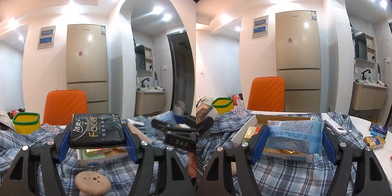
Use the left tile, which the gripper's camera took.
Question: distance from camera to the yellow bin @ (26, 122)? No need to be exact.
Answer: 29 centimetres

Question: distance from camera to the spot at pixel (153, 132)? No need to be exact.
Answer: 17 centimetres

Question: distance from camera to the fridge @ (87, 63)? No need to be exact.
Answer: 106 centimetres

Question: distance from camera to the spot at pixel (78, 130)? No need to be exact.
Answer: 10 centimetres

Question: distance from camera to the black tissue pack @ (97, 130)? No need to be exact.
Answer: 10 centimetres

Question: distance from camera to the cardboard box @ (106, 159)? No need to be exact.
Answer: 21 centimetres

